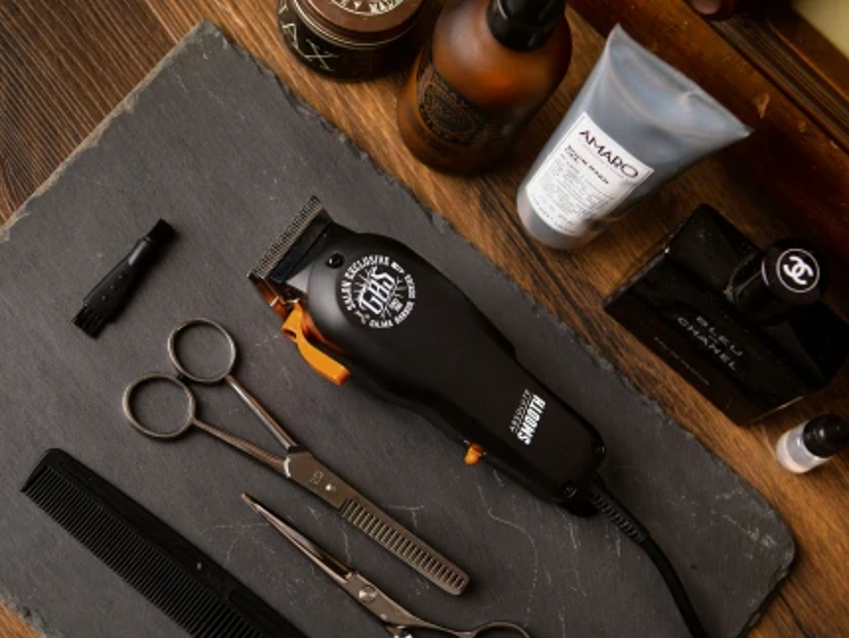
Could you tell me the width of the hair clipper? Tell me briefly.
The hair clipper: about 51 mm.

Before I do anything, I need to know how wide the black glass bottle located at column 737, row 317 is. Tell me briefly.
About 72 mm across.

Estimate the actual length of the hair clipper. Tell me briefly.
160 mm, roughly.

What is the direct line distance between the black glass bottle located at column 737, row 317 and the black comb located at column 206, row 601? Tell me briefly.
About 254 mm.

